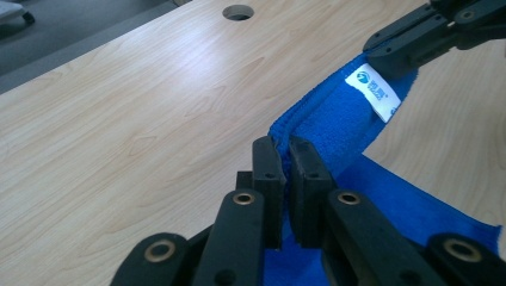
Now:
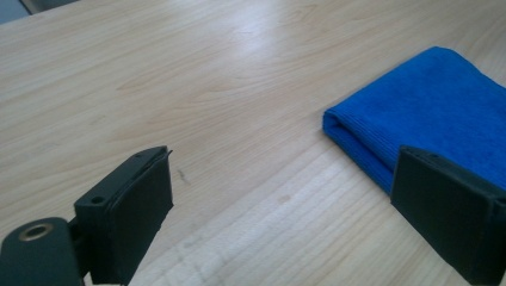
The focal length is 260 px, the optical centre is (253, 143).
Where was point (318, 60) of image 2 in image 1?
[229, 161]
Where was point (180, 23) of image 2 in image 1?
[72, 136]
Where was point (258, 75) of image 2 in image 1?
[163, 197]
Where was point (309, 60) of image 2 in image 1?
[220, 163]
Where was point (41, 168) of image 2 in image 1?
out of view
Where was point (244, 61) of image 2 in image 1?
[146, 179]
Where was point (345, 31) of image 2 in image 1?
[257, 116]
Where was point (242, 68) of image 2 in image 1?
[145, 190]
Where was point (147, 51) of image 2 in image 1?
[28, 187]
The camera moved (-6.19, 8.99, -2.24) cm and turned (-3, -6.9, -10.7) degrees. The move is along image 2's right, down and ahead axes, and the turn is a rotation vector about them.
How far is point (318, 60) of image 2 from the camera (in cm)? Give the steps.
In image 1: (229, 161)
Lens distortion: small
Corrected for the turn = (229, 161) rotated by (3, 6.9, 10.7) degrees = (259, 146)
Disparity in y = 146 - 60 = 86 px
Pixels from centre = 146 - 143 = 3 px
Depth = (focal length × move down - pixels from centre × move ahead) / disparity = (260 × 8.99 - 3 × (-2.24)) / 86 = (2337.4 - (-6.72)) / 86 = 2344.12 / 86 = 27.3 cm
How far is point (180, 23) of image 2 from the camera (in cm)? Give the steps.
In image 1: (72, 136)
Lens distortion: small
Corrected for the turn = (72, 136) rotated by (3, 6.9, 10.7) degrees = (119, 95)
Disparity in y = 95 - 23 = 72 px
Pixels from centre = 95 - 143 = -48 px
Depth = (focal length × move down - pixels from centre × move ahead) / disparity = (260 × 8.99 - (-48) × (-2.24)) / 72 = (2337.4 - 107.52) / 72 = 2229.88 / 72 = 31.0 cm
